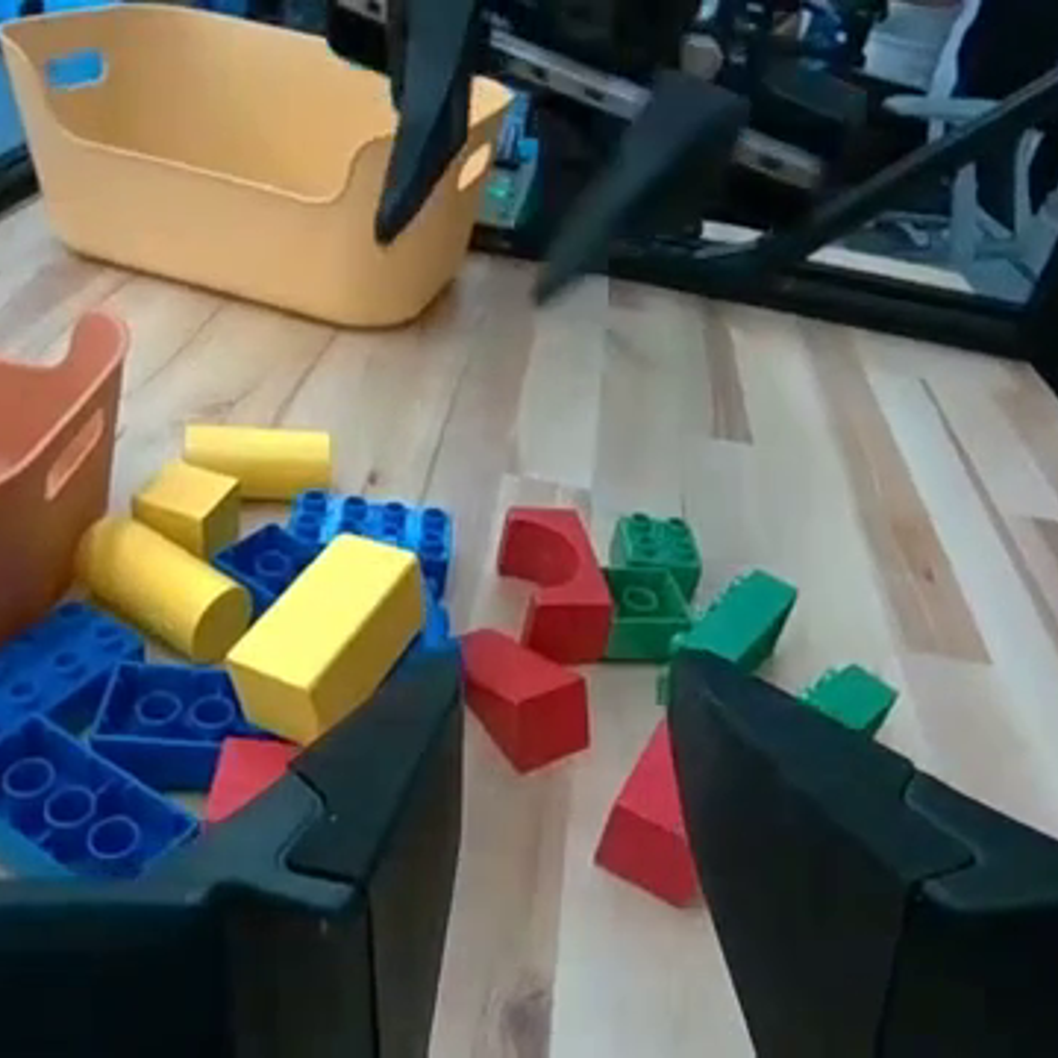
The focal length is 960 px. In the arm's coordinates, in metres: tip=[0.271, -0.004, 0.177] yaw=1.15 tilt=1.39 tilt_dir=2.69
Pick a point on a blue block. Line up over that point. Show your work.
Blue block: pixel (45, 671)
Where the gripper would land: below the picture
Offset right in the picture: about -0.124 m
Offset up in the picture: about 0.146 m
Picture right, in the arm's axes = (cos(yaw), sin(yaw)) = (cos(1.15), sin(1.15)) = (0.408, 0.913)
Picture up, in the arm's axes = (-sin(yaw), cos(yaw)) = (-0.913, 0.408)
Move = offset right * picture right + offset up * picture up = -0.124 * (0.408, 0.913) + 0.146 * (-0.913, 0.408) = (-0.184, -0.054) m
Goal = tip + move = (0.271, -0.004) + (-0.184, -0.054) = (0.087, -0.058) m
Length of the move = sqrt((-0.184)^2 + (-0.054)^2) = 0.192 m
Already lined up (within 0.02 m)? 0.192 >= 0.02, so no
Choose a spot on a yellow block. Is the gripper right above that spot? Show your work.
Yellow block: pixel (312, 659)
Where the gripper would land: below the picture
Offset right in the picture: about -0.041 m
Offset up in the picture: about 0.128 m
Picture right, in the arm's axes = (cos(yaw), sin(yaw)) = (cos(1.15), sin(1.15)) = (0.408, 0.913)
Picture up, in the arm's axes = (-sin(yaw), cos(yaw)) = (-0.913, 0.408)
Move = offset right * picture right + offset up * picture up = -0.041 * (0.408, 0.913) + 0.128 * (-0.913, 0.408) = (-0.134, 0.015) m
Goal = tip + move = (0.271, -0.004) + (-0.134, 0.015) = (0.137, 0.011) m
Length of the move = sqrt((-0.134)^2 + 0.015^2) = 0.135 m
Lined up (within 0.02 m)? 0.135 >= 0.02, so no
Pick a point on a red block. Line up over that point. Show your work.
Red block: pixel (548, 556)
Where the gripper would land: below the picture
Offset right in the picture: about 0.038 m
Offset up in the picture: about 0.241 m
Picture right, in the arm's axes = (cos(yaw), sin(yaw)) = (cos(1.15), sin(1.15)) = (0.408, 0.913)
Picture up, in the arm's axes = (-sin(yaw), cos(yaw)) = (-0.913, 0.408)
Move = offset right * picture right + offset up * picture up = 0.038 * (0.408, 0.913) + 0.241 * (-0.913, 0.408) = (-0.205, 0.133) m
Goal = tip + move = (0.271, -0.004) + (-0.205, 0.133) = (0.066, 0.129) m
Length of the move = sqrt((-0.205)^2 + 0.133^2) = 0.244 m
Already lined up (within 0.02 m)? 0.244 >= 0.02, so no
